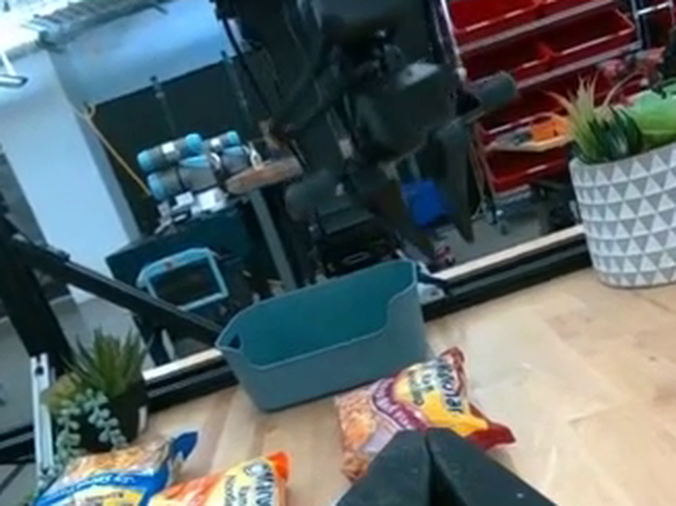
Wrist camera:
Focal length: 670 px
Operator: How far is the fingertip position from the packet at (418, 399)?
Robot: 36.4 centimeters
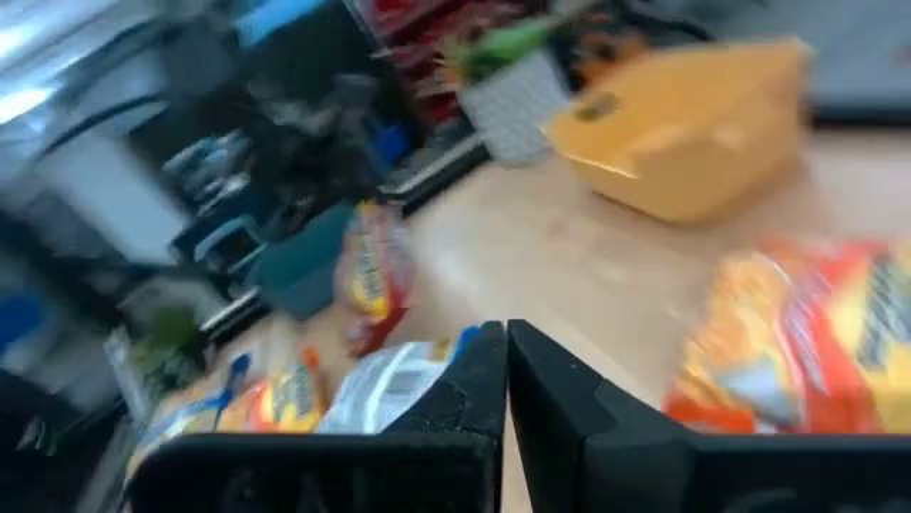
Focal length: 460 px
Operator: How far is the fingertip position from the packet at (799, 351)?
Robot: 15.5 centimeters
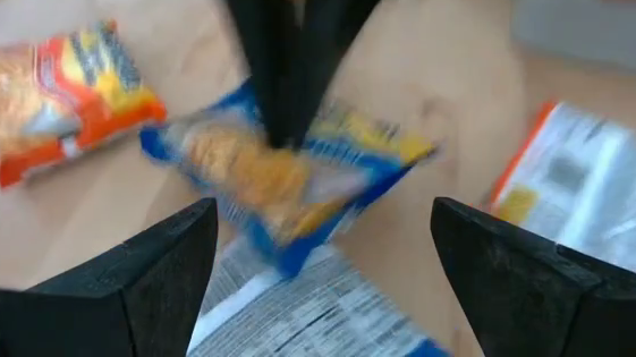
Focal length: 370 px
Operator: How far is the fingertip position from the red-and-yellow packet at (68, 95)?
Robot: 22.4 centimeters
